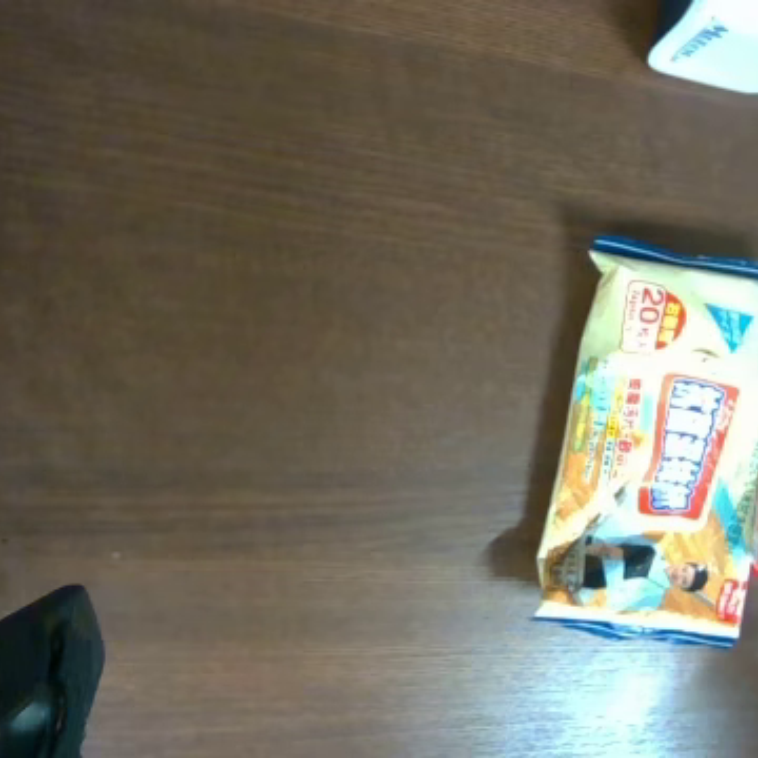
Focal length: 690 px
**Which way in the image should the gripper move, vertically, to back off from the scanner? Reply with up or down.**
Down.

**Which way should the gripper move sideways to get away from the scanner, left or right?**
Left.

**With respect to the picture, does the scanner head down or up to reach the bag located at x=666, y=441?**
Down.

**To avoid the bag located at x=666, y=441, does the gripper go right or left?**
Left.

